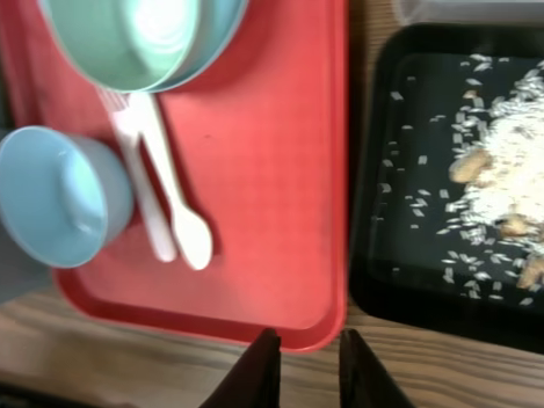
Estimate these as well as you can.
Operator: If this photo were rotated 180 degrees, would the bowl at 60,180 end up left of centre?
Robot: no
Operator: Should a planner that only sees the right half of the picture be able to grasp the bowl at 60,180?
Robot: no
